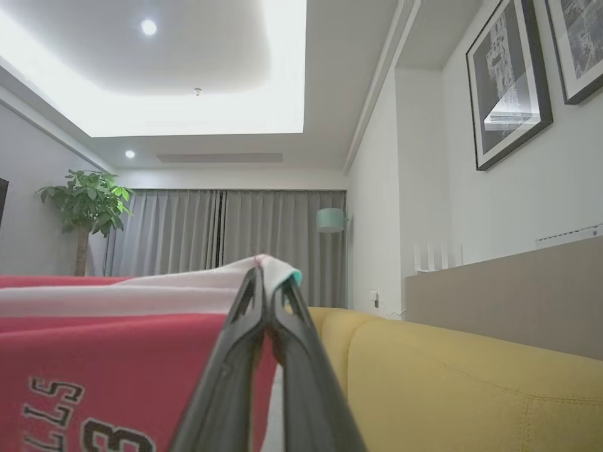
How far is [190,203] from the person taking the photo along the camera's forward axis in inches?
151.77

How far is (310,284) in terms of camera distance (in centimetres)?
364.0

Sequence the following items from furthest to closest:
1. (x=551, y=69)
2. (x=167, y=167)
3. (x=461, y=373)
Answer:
(x=167, y=167) → (x=551, y=69) → (x=461, y=373)

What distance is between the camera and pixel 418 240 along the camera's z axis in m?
1.766

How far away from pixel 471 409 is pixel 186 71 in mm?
2629

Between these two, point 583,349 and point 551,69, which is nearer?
point 583,349

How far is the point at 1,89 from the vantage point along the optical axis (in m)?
2.246

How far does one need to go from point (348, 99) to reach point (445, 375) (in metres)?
2.506

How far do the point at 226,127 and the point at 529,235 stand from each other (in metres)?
2.621

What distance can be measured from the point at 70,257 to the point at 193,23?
2.639m

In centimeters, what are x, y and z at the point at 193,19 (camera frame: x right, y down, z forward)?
(-66.4, -127.3, 191.6)

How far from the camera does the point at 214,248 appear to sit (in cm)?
371.9

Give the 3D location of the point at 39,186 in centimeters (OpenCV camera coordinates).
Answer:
(-245.8, -38.4, 265.1)

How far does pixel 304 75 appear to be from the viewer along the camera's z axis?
2393 millimetres

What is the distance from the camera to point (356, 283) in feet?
9.976

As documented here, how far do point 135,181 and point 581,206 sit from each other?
163.90 inches

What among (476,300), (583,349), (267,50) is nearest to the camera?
(583,349)

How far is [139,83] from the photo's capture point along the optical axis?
2.437m

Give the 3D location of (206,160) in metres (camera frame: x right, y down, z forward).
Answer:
(-1.184, -0.817, 3.806)

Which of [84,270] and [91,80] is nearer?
[91,80]

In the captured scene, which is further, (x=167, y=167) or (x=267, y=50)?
(x=167, y=167)

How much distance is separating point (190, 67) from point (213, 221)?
6.232ft

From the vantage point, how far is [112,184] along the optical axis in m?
3.174
